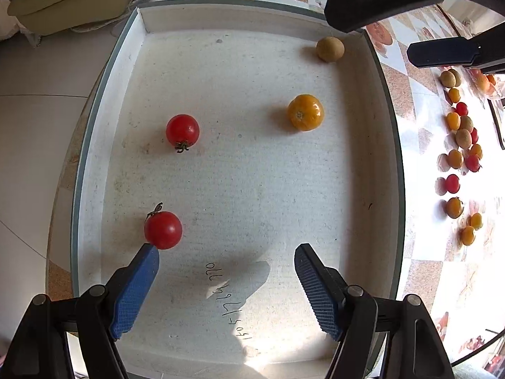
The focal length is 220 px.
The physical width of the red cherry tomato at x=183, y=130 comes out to 2.1 cm.
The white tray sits 13.9 cm from the camera.
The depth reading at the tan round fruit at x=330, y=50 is 14.2 cm.
